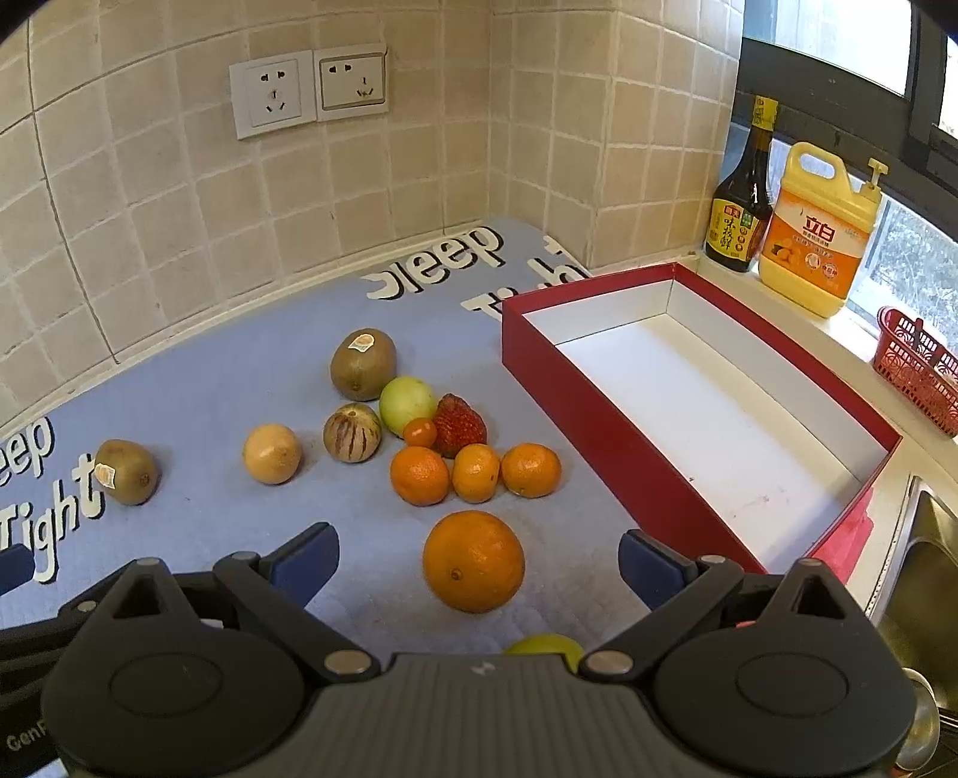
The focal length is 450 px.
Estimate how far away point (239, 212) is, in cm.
38.6
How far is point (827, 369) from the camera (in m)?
0.30
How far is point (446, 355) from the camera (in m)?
0.42
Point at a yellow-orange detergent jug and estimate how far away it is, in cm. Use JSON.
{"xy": [823, 222], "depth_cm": 40.5}
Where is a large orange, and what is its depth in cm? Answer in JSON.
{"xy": [473, 560], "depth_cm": 22.4}
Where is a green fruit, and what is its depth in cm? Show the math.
Location: (407, 398)
Edges: (380, 417), (430, 388)
Span in the image = √((430 - 380)² + (417 - 388)²) = 58 px
Real span ≈ 4.3 cm
Distance from the camera = focal length · real span / span in the image = 450 · 4.3 / 58 = 33.4 cm
